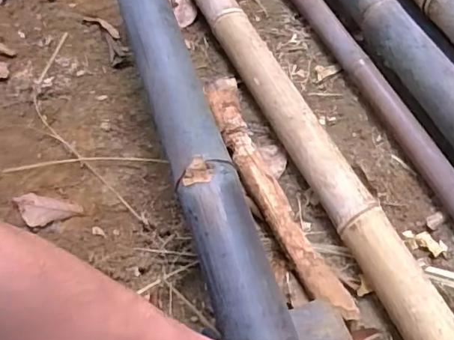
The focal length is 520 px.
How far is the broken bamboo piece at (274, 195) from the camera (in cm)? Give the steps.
Edge pixels: (216, 79), (347, 321)
True span ≈ 38.9 cm
Apparent span = sqrt((347 - 216)^2 + (321 - 79)^2) = 275 px
Depth = focal length * true span / apparent span = 520 * 38.9 / 275 = 73.6 cm
